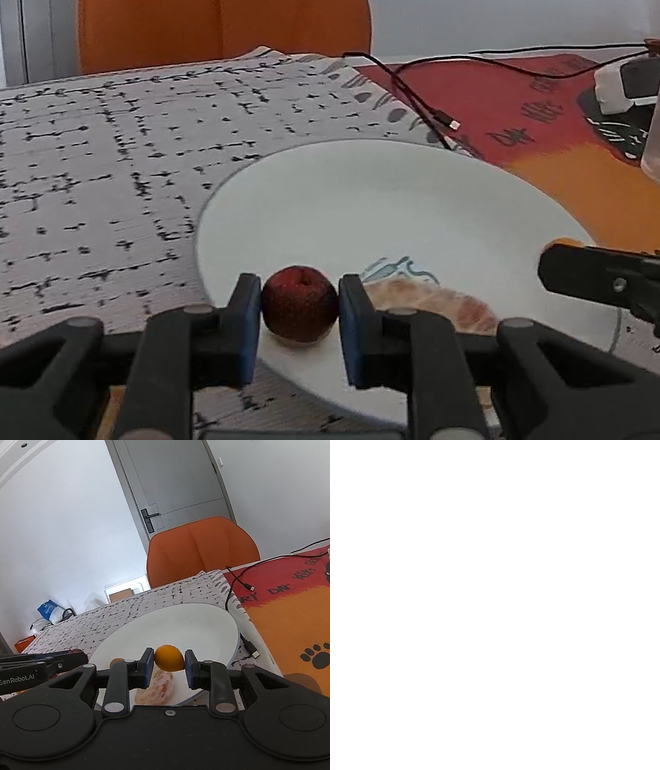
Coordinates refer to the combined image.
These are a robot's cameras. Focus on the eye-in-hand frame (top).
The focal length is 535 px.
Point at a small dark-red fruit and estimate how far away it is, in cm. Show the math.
Pixel: (298, 302)
Opposite edges: (299, 265), (299, 346)
Size in pixels = 346 - 265 = 81 px
True size ≈ 2.2 cm
Depth = focal length * true size / size in pixels = 535 * 2.2 / 81 = 14.5 cm
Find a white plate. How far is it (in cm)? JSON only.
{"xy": [380, 199], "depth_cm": 31.4}
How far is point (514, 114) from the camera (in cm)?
51.4
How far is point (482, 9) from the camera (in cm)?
98.6
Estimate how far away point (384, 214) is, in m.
0.31
